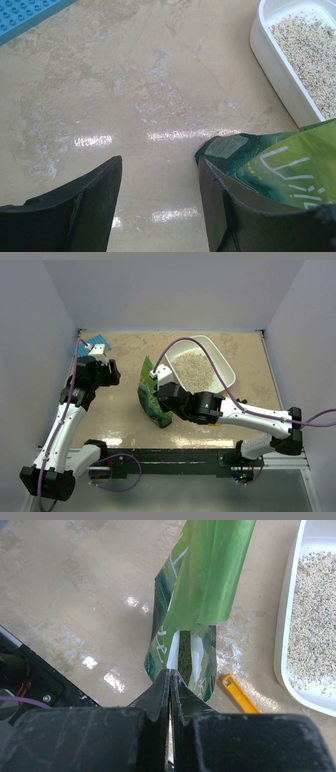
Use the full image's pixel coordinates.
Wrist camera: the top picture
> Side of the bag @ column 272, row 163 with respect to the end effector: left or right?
right
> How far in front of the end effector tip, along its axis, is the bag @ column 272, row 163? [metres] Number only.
0.021
